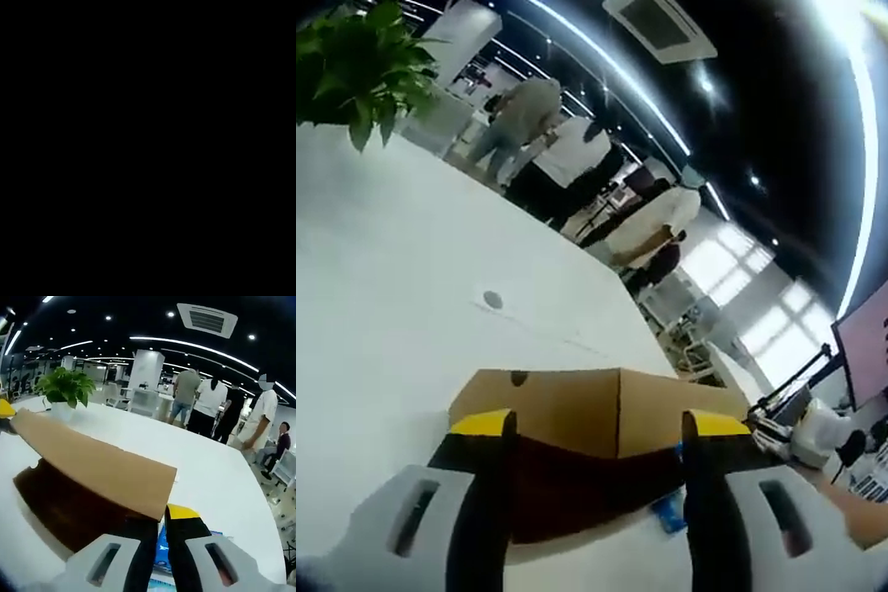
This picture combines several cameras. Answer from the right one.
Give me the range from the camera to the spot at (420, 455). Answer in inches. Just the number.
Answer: 6.8
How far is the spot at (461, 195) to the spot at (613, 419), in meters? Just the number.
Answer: 0.739
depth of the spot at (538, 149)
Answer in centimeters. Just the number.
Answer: 175.7
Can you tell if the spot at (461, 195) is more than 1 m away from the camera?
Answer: No
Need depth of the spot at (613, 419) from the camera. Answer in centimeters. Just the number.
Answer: 9.3
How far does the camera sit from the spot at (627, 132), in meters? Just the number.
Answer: 5.259
